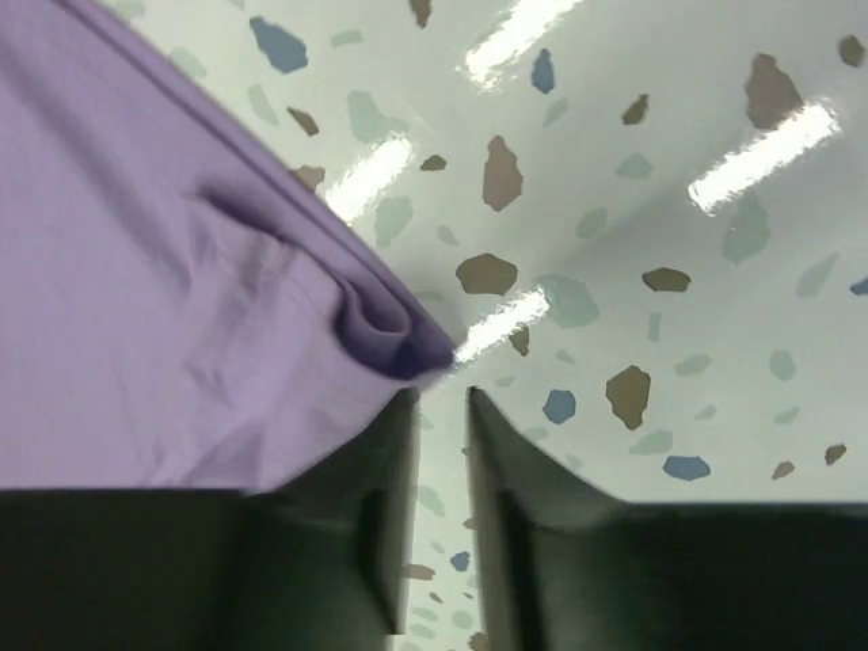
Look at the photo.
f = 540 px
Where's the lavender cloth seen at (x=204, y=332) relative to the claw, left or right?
left
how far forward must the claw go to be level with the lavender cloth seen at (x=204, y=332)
6.7 cm
